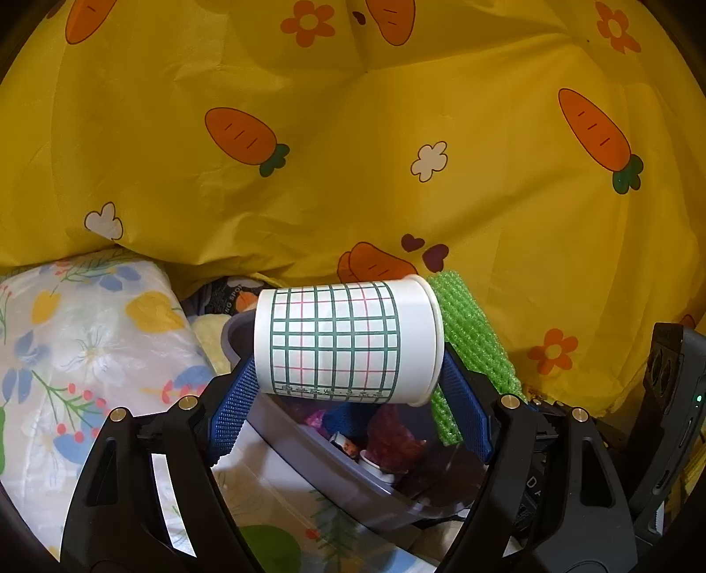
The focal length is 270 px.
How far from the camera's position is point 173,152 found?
0.984 ft

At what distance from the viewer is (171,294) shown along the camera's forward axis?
0.292 metres

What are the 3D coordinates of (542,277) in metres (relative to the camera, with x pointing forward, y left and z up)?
(0.313, -0.276, 0.005)

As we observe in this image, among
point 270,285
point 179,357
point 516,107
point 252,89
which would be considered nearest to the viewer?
point 179,357

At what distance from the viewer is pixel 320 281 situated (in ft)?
1.720

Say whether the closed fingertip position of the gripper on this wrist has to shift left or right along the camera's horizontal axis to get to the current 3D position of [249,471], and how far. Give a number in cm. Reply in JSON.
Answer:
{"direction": "left", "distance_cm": 7.8}

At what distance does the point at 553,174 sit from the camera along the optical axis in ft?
0.864

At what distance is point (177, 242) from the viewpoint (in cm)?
36.2

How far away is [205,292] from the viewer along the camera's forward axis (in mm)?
497

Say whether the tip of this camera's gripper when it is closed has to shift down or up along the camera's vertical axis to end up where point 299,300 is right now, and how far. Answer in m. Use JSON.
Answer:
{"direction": "up", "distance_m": 0.027}

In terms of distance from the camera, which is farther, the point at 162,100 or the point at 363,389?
the point at 162,100

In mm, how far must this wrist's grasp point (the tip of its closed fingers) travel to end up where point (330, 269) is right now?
371

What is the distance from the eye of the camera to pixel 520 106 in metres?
0.258

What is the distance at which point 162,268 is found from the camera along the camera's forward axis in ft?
1.156

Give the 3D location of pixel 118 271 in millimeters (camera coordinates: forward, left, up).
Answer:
(265, 314, 13)

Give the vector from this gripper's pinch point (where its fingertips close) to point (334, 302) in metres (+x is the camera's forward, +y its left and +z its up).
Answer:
(-0.023, 0.006, 0.026)

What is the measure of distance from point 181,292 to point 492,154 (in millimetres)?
591

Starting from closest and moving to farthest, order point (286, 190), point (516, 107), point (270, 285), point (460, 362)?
point (460, 362)
point (516, 107)
point (286, 190)
point (270, 285)

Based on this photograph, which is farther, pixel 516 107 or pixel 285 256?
pixel 285 256

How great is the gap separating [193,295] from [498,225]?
0.577 metres

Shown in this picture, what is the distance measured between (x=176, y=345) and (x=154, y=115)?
0.310 meters

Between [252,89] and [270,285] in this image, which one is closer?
[252,89]

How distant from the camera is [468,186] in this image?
0.336 m

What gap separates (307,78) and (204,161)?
21.5cm

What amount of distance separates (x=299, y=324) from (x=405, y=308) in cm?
4.2

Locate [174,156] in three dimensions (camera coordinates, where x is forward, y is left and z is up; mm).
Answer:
(305, 260, 184)

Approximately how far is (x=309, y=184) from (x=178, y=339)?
14.05 inches
